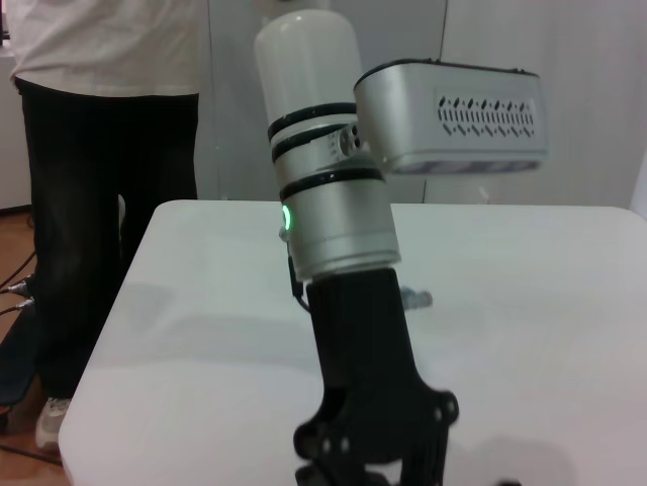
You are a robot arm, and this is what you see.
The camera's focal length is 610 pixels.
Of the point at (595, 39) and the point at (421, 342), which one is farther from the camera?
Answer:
point at (595, 39)
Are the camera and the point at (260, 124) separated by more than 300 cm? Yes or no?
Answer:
No
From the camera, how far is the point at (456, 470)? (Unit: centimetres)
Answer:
39.2
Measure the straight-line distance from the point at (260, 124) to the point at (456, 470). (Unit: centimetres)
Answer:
130.3
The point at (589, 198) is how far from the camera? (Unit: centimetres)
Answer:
108.0
